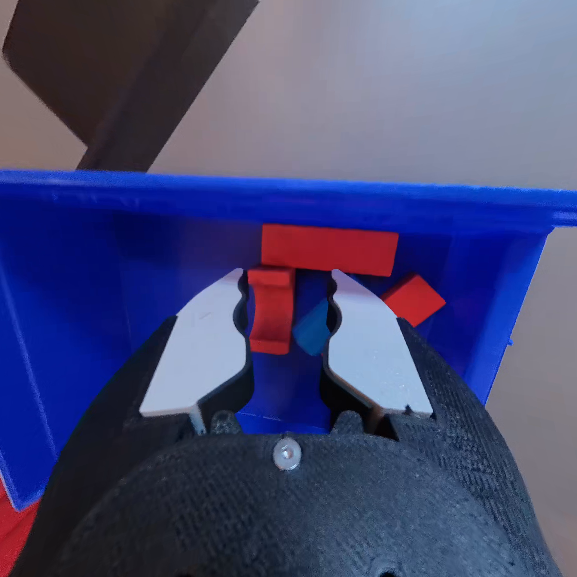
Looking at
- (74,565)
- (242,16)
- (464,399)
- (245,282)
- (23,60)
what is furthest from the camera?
(23,60)

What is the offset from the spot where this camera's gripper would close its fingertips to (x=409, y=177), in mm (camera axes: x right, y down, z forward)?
(80, -65, 15)

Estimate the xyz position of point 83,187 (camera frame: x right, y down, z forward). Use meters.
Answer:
(-0.082, -0.040, 0.097)

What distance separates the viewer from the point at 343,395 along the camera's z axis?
0.228 feet

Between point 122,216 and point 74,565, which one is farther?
point 122,216

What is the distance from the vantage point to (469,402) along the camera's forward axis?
6.4 centimetres

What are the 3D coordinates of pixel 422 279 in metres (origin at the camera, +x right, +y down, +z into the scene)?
(0.088, -0.006, 0.159)

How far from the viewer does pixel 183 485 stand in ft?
0.148

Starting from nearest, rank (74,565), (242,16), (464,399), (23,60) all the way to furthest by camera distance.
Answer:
(74,565) < (464,399) < (242,16) < (23,60)

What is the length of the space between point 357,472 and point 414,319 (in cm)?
14.1

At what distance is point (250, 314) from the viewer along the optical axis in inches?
8.19

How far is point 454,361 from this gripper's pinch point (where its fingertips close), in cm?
11.9

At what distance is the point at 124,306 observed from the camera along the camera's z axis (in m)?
0.222

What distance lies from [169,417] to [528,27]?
24.4 cm

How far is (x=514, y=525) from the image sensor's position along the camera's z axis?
0.044 meters

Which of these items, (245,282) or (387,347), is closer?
(387,347)

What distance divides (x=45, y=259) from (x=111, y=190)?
110mm

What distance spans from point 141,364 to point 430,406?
0.083 meters

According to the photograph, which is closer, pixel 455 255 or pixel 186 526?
pixel 186 526

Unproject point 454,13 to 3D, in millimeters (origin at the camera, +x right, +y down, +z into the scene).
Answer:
(92, -152, 134)

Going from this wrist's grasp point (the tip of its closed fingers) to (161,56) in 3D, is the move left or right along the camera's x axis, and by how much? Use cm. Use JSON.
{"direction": "left", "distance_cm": 8.6}

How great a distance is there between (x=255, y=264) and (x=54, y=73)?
0.207 m

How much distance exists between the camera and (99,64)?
17.3cm

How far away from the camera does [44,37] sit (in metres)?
0.174

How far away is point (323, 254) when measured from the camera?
166mm

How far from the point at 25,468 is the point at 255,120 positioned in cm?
28.1

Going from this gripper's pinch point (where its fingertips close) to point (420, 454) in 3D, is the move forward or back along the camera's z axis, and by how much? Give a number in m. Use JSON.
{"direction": "back", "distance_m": 0.093}
